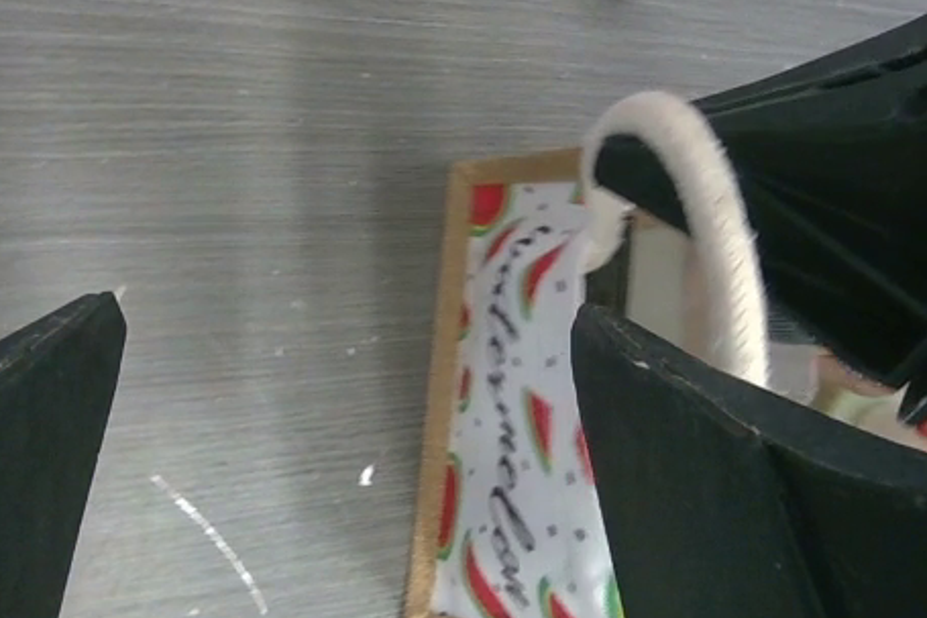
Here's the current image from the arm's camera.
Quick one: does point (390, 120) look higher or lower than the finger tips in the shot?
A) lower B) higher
B) higher
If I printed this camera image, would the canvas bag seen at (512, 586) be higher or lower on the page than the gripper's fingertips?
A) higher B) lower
B) lower
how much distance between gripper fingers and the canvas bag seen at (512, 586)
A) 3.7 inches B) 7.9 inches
B) 7.9 inches
